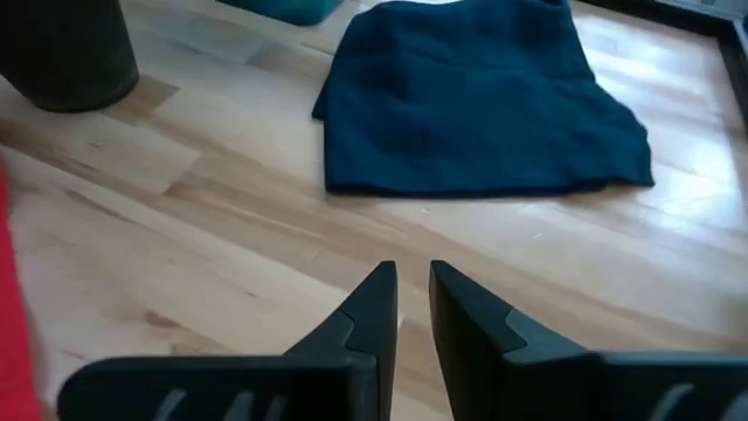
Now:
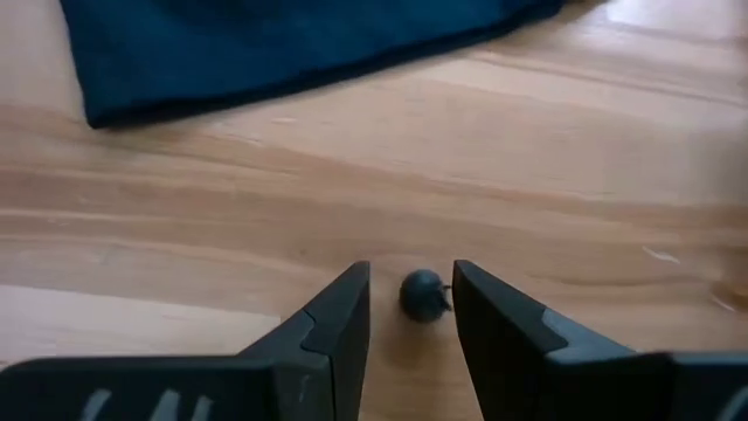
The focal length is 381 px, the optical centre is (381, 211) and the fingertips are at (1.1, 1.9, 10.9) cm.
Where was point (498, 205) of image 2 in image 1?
[553, 292]
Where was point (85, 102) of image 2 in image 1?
[325, 175]
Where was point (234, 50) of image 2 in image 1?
[404, 169]
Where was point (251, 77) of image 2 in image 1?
[412, 185]
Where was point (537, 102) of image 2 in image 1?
[584, 237]
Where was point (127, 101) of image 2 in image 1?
[346, 180]
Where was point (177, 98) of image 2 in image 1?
[370, 185]
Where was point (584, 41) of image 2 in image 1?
[621, 210]
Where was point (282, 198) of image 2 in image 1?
[415, 251]
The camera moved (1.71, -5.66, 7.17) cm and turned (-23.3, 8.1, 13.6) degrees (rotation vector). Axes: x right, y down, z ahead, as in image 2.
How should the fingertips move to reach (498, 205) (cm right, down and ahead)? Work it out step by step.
Match in image 1: (553, 292)
Lens distortion: small
With the camera's turn undone = (553, 292) rotated by (23.3, -8.1, -13.6) degrees = (489, 101)
Shift in y = 101 - 205 = -104 px
Pixels from centre = 101 - 211 = -110 px
Depth = (focal length * move down - pixels from centre * move ahead) / shift = (381 * (-5.66) - (-110) * 7.17) / (-104) = (-2156.46 - (-788.7)) / (-104) = -1367.76 / (-104) = 13.2 cm
Right of the camera = (x - centre x) * depth / focal length = (498 - 381) * 13.2 / 381 = 4.1 cm
Down from the camera = (y - centre y) * depth / focal length = (205 - 211) * 13.2 / 381 = -0.2 cm
From the fingertips = (right, down, depth) - fingertips = (4.1, -0.2, 13.2) - (1.1, 1.9, 10.9) = (3.0, -2.1, 2.3) cm
Would the fingertips close on that exact spot? no
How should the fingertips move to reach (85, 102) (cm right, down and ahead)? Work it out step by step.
Match in image 1: (325, 175)
Lens distortion: small
With the camera's turn undone = (325, 175) rotated by (23.3, -8.1, -13.6) degrees = (228, 24)
Shift in x = 228 - 85 = 143 px
Pixels from centre = 228 - 381 = -153 px
Depth = (focal length * move right - pixels from centre * move ahead) / shift = (381 * 1.71 - (-153) * 7.17) / 143 = (651.51 - (-1097.01)) / 143 = 1748.52 / 143 = 12.2 cm
Right of the camera = (x - centre x) * depth / focal length = (85 - 381) * 12.2 / 381 = -9.5 cm
Down from the camera = (y - centre y) * depth / focal length = (102 - 211) * 12.2 / 381 = -3.5 cm
From the fingertips = (right, down, depth) - fingertips = (-9.5, -3.5, 12.2) - (1.1, 1.9, 10.9) = (-10.6, -5.4, 1.3) cm
Would the fingertips close on that exact spot? no
